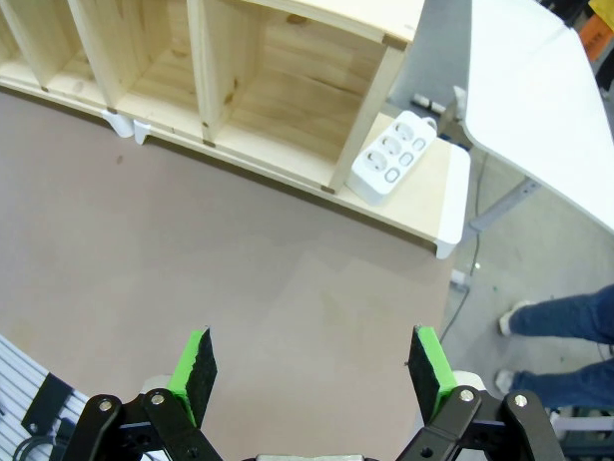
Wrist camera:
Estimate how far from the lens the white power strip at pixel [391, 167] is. 0.520 m
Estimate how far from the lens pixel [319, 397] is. 0.466 m
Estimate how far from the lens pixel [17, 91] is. 0.574 m
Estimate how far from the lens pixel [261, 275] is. 0.520 m
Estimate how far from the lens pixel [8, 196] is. 0.491 m
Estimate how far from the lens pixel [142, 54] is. 0.515 m
